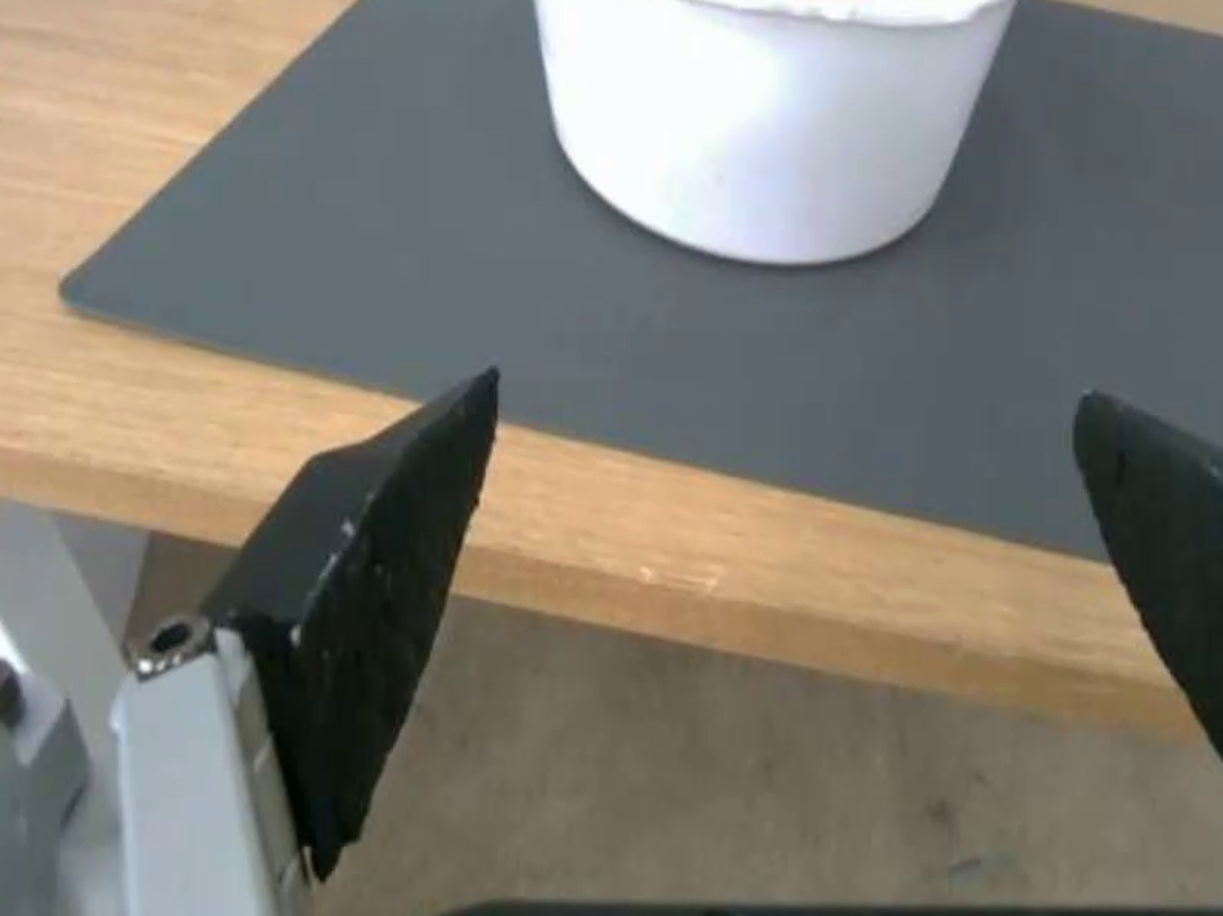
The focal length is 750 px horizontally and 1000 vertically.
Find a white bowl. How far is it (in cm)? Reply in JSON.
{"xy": [764, 124], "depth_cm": 26.3}
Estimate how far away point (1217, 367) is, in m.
0.31
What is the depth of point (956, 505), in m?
0.25
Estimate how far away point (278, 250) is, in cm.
28.1
